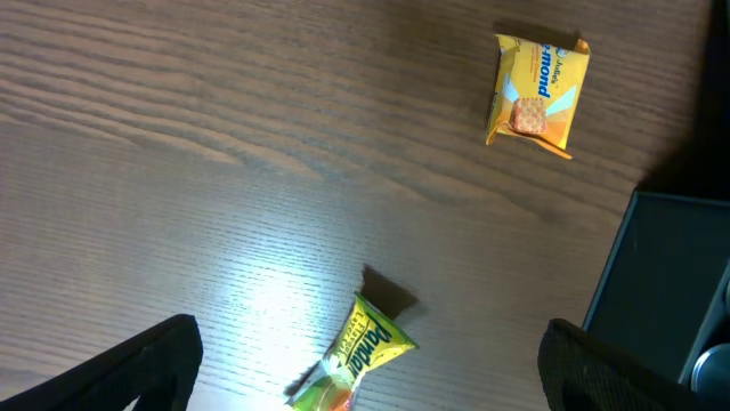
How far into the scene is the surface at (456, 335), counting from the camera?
approximately 28.5 cm
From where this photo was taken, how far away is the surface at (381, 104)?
approximately 25.8 cm
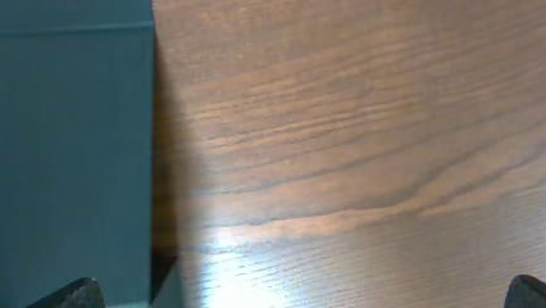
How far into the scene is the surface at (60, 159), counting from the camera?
approximately 25.0 cm
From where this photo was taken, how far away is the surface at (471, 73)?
approximately 29.9 cm
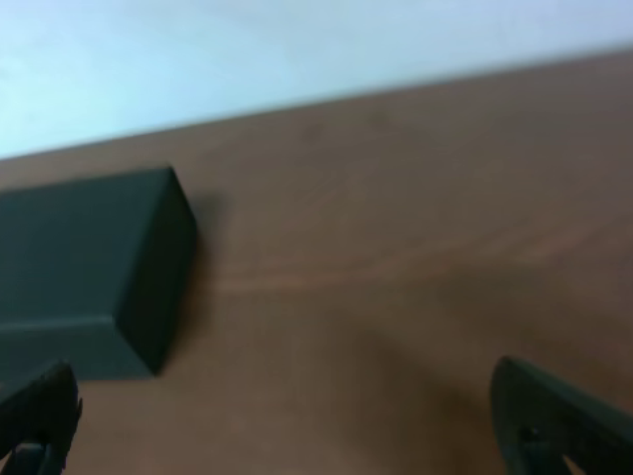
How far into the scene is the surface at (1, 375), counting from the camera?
approximately 32.7 cm
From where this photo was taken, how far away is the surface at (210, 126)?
approximately 62.5 cm
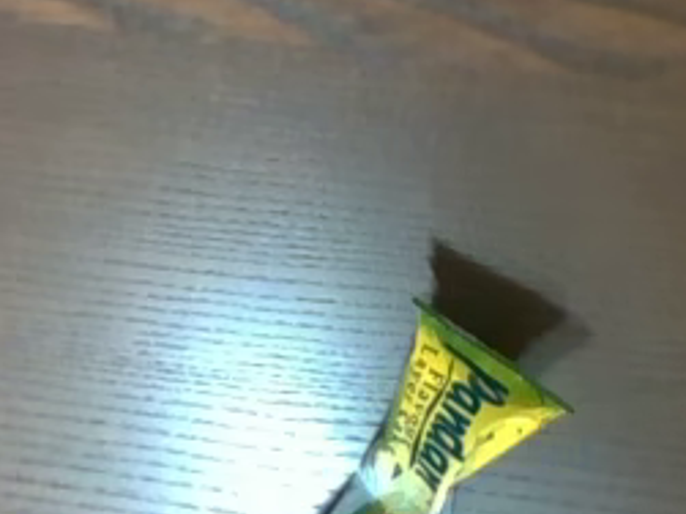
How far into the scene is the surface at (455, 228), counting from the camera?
approximately 27.9 cm
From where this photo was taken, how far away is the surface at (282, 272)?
approximately 28.7 cm
